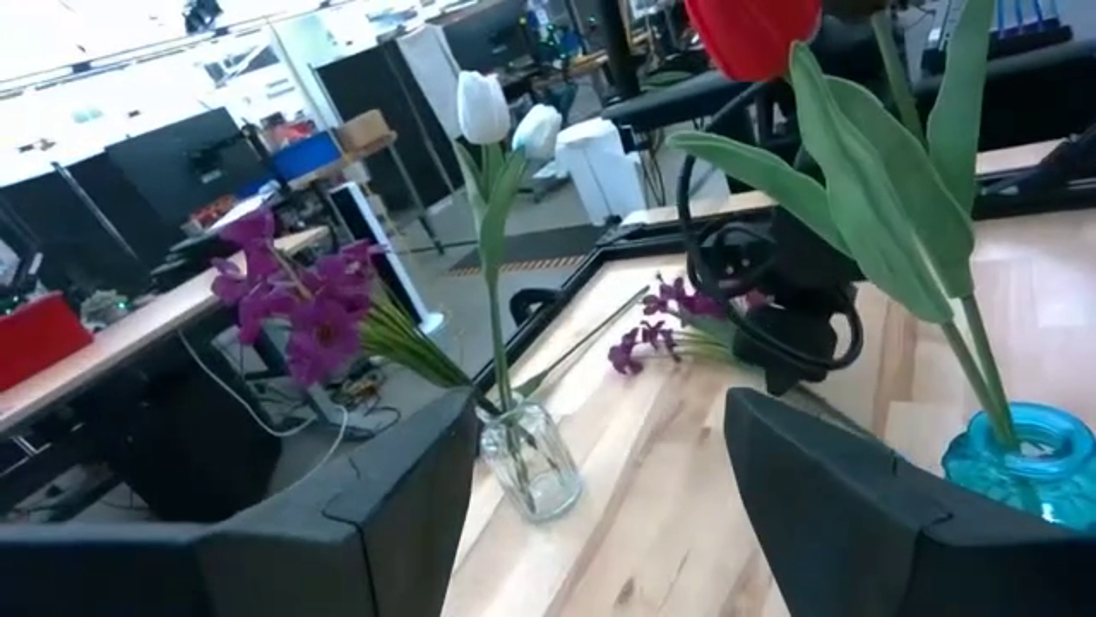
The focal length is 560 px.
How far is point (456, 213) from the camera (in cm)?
519.3
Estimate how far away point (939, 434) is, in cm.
36.6
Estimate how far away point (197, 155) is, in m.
2.733
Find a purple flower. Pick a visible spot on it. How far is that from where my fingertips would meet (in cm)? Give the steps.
Where the fingertips would meet: at (604, 410), depth ~ 11.0 cm
Purple flower: at (321, 348), depth ~ 29.6 cm
Ahead = object depth - fingertip depth = 29.6 - 11.0 = 18.6 cm
Right of the fingertips ~ -13.4 cm
Down from the fingertips ~ 0.0 cm
Total distance = sqrt(ahead**2 + right**2 + down**2) = sqrt(18.6**2 + (-13.4)**2 + 0.0**2) = 22.9 cm
